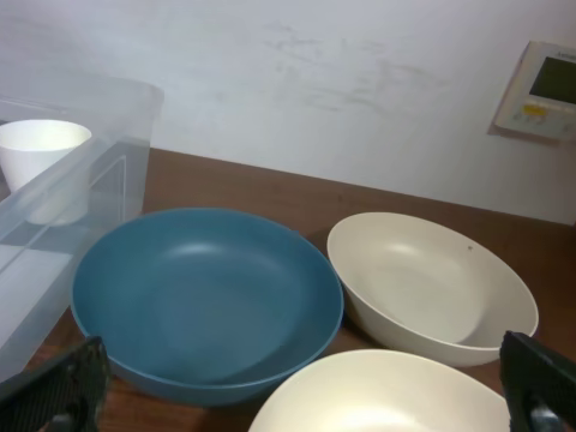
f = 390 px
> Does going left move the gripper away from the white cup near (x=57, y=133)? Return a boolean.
False
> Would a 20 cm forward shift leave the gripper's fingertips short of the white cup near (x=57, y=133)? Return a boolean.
True
